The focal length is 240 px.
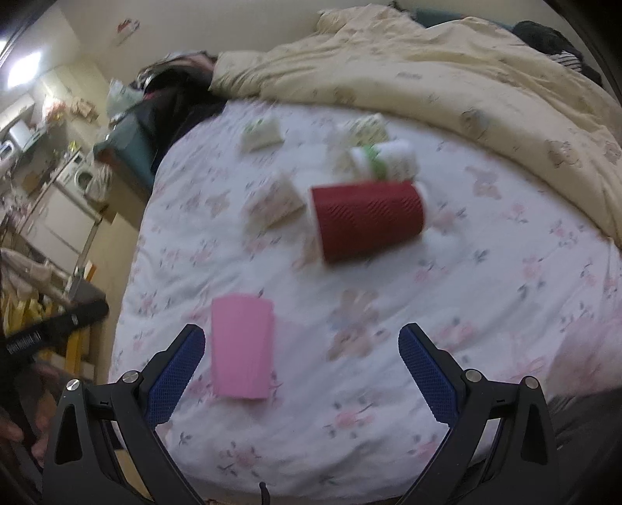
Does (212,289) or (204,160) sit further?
(204,160)

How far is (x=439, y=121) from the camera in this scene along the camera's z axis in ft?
1.00

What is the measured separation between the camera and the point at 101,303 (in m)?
0.14

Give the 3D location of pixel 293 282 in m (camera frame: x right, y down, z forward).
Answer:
(-0.009, 0.028, 0.275)

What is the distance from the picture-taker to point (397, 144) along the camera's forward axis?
0.26 metres

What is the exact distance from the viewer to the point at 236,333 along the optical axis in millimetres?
204

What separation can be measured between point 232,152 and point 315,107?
0.752ft

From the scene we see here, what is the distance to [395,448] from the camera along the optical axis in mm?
138

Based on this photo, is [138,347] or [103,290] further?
[103,290]

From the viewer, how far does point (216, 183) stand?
1.437ft

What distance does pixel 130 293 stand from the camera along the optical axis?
339 millimetres

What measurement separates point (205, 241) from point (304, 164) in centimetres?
21.4

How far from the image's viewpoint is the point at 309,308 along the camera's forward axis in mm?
250

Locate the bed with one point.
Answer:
[388, 407]

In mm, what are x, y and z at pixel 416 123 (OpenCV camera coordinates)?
(209, -245, 348)

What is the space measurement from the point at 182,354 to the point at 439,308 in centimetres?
21.9

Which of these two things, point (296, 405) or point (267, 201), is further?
point (267, 201)

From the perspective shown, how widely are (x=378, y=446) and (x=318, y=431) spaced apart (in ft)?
0.18
